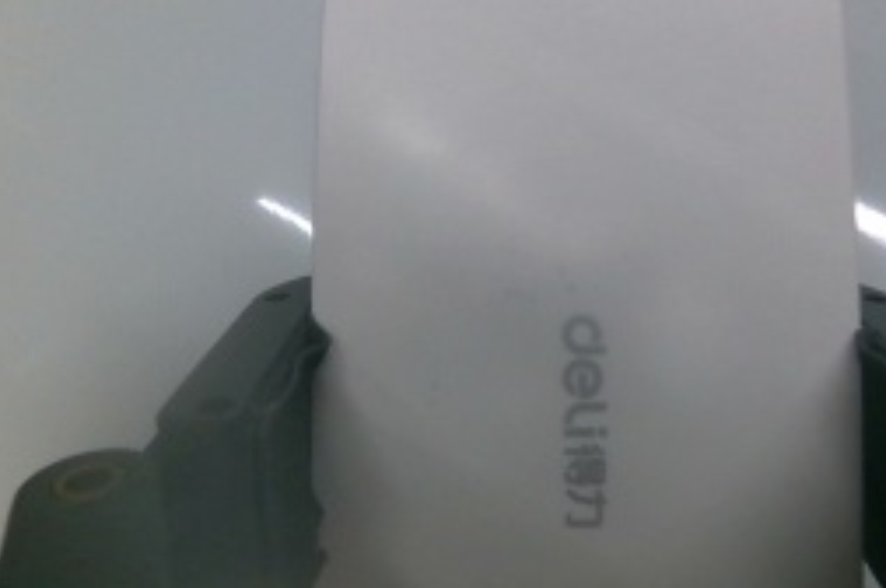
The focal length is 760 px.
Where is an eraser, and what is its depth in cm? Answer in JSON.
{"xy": [583, 295], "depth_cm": 8.2}
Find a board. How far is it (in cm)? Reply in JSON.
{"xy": [22, 85], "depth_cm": 16.6}
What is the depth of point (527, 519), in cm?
8.1
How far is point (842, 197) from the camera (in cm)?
8.2
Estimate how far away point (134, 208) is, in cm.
15.8
